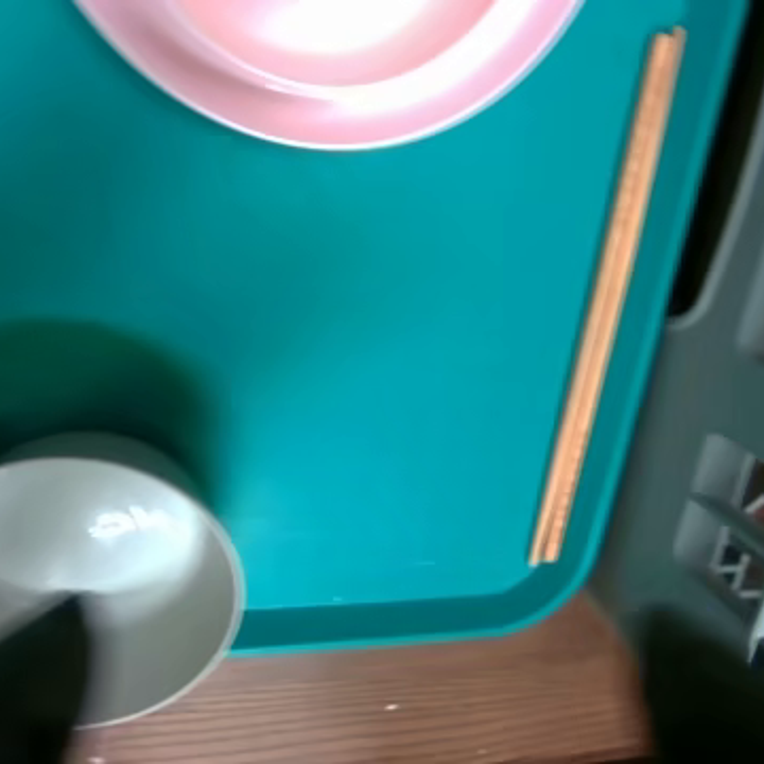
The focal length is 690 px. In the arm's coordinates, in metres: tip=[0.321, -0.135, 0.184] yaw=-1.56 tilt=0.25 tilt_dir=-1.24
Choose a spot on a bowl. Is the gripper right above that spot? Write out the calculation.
Bowl: at (81, 521)
Going straight down, the gripper lands at: (254, 293)
Offset right in the picture ≈ -0.074 m
Offset up in the picture ≈ -0.088 m
Picture right, in the arm's axes = (cos(yaw), sin(yaw)) = (cos(-1.56), sin(-1.56)) = (0.011, -1.000)
Picture up, in the arm's axes = (-sin(yaw), cos(yaw)) = (1.000, 0.011)
Move = offset right × picture right + offset up × picture up = -0.074 × (0.011, -1.000) + (-0.088) × (1.000, 0.011) = (-0.089, 0.073) m
Target = tip + move = (0.321, -0.135) + (-0.089, 0.073) = (0.232, -0.062) m
Distance to move = √((-0.089)² + 0.073²) = 0.115 m
Lined up (within 0.02 m)? 0.115 ≥ 0.02, so no
